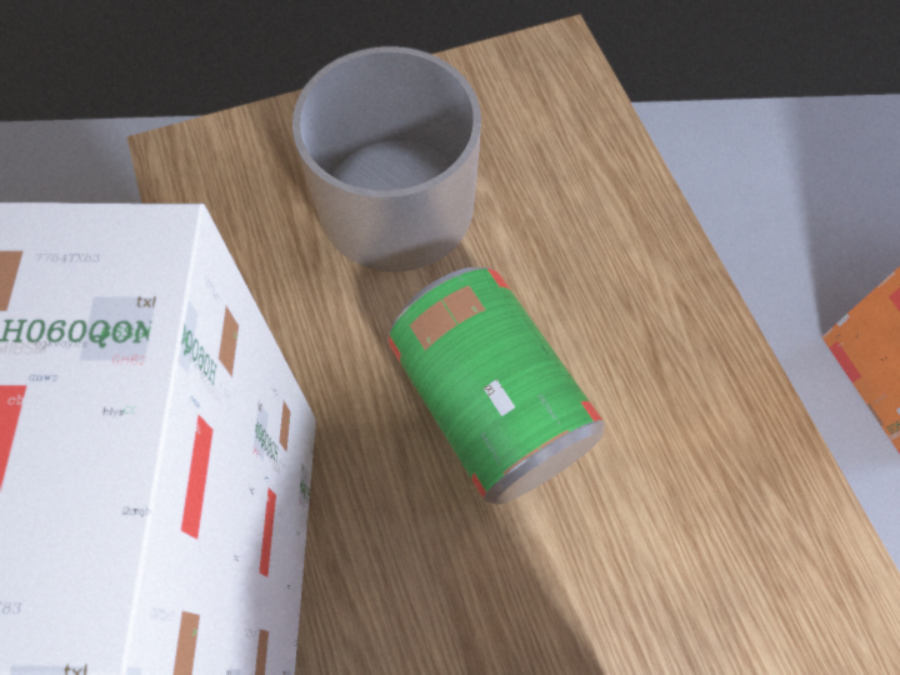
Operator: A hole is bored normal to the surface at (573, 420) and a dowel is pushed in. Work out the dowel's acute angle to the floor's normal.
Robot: 24°
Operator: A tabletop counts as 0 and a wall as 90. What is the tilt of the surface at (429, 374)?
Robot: 57°
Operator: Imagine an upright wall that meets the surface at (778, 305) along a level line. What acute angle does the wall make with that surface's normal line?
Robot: 0°
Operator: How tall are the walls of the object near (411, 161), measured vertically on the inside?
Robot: 0.079 meters
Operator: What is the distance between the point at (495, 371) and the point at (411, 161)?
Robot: 0.195 meters
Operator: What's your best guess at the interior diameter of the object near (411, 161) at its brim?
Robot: 0.097 meters
